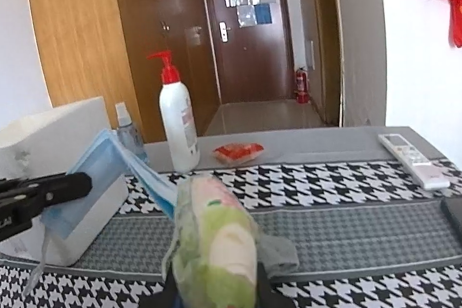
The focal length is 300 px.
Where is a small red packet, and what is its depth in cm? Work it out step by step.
Location: (235, 153)
Opposite edges: (212, 154), (260, 154)
Apparent size = 260 - 212 = 48 px
Physical size ≈ 8.3 cm
Depth = focal length * physical size / apparent size = 300 * 8.3 / 48 = 51.9 cm
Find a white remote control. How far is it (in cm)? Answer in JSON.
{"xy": [430, 177], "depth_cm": 33.2}
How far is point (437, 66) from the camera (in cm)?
102.4
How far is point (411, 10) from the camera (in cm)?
92.4
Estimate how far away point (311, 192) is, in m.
0.38
